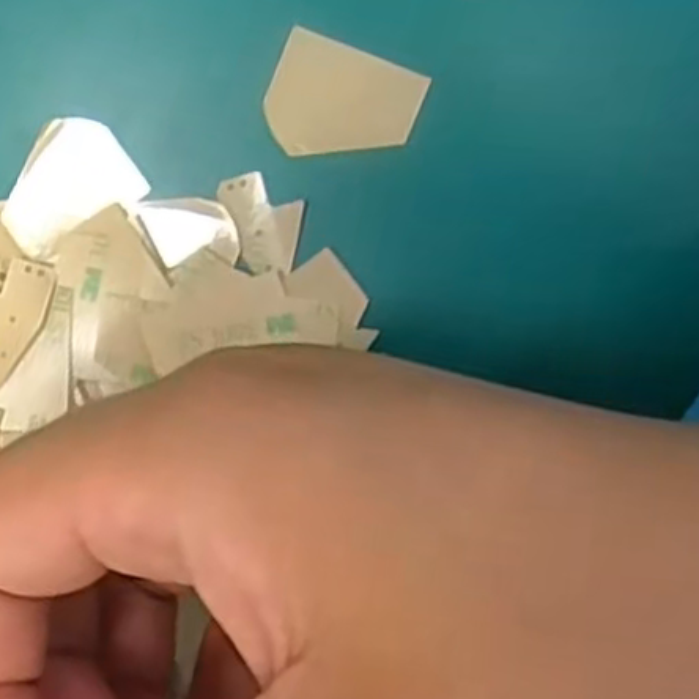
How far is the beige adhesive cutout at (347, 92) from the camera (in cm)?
20.7
